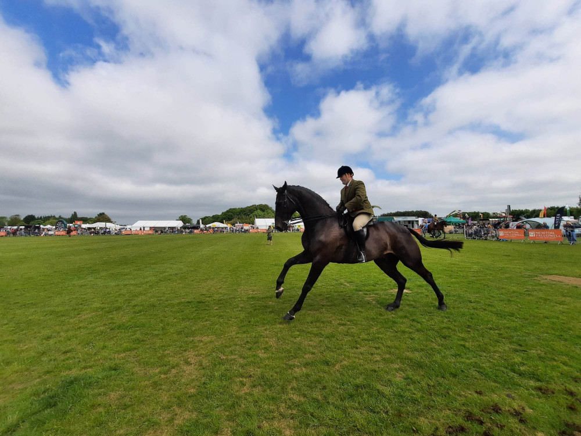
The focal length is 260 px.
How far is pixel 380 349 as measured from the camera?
3941 mm

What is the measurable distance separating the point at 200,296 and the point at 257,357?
4.00 m

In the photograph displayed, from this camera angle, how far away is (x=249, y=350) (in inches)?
157

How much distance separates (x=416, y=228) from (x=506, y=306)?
52427 mm

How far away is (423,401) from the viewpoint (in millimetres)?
2736

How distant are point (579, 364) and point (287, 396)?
12.7 feet

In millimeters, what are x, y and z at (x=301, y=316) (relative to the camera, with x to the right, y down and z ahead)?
(242, 2102, 5523)

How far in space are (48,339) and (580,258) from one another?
21556mm

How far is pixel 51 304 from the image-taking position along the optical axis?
6.48 meters

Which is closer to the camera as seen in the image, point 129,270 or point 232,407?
point 232,407

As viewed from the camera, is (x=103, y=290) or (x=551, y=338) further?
(x=103, y=290)

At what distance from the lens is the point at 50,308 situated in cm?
610

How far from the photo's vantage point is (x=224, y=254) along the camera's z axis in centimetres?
1702

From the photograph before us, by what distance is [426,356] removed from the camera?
3691 mm

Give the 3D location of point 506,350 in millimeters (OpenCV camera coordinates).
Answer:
(3192, 1963, 3826)

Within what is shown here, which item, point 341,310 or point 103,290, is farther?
point 103,290

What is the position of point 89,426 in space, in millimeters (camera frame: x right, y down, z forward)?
(-1913, 1979, 2459)

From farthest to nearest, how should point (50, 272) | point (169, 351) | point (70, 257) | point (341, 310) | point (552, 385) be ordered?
1. point (70, 257)
2. point (50, 272)
3. point (341, 310)
4. point (169, 351)
5. point (552, 385)

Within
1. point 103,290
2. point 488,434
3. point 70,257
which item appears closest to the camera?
point 488,434

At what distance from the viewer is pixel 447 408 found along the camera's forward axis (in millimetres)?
2633

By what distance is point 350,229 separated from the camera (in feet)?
19.3

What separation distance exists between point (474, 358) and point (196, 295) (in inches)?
250

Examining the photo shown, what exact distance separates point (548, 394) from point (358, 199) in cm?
402
